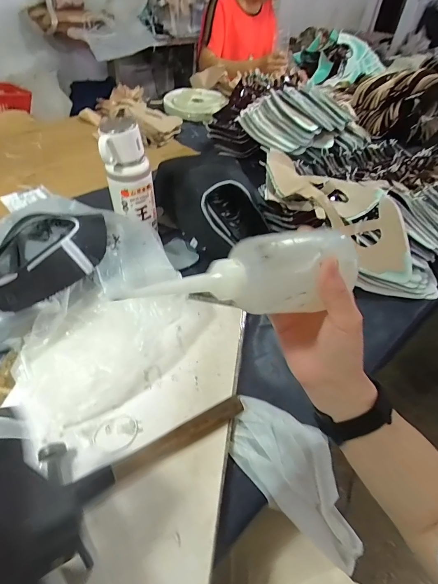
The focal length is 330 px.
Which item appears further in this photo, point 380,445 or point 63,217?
point 63,217

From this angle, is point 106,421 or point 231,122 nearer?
point 106,421

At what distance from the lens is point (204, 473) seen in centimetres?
38.5

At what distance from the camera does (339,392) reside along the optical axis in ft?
0.92

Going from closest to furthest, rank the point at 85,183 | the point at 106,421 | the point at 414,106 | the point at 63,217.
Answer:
the point at 106,421 < the point at 63,217 < the point at 85,183 < the point at 414,106

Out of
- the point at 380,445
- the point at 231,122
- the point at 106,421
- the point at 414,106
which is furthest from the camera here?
the point at 414,106

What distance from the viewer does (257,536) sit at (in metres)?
0.46

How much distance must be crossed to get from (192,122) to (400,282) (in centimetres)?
85.4

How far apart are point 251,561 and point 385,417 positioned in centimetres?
32.4

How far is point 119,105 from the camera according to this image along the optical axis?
1.03 metres

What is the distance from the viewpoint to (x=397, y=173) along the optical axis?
74.9 cm

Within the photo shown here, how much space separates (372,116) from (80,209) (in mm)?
1001

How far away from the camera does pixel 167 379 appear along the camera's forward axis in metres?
0.47

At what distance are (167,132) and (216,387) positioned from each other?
0.83m

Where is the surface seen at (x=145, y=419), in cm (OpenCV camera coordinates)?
(-9.5, 16.4, 42.5)

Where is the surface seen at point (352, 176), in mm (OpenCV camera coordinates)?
(290, -252, 717)

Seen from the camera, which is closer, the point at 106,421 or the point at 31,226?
the point at 106,421

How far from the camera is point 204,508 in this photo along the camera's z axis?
361mm

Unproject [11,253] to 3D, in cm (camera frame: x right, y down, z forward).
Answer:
(-33.5, -6.3, 53.2)

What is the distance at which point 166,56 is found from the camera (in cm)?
214.6

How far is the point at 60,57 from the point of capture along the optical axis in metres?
1.91

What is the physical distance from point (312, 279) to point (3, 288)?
14.95 inches

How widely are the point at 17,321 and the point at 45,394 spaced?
0.11 m
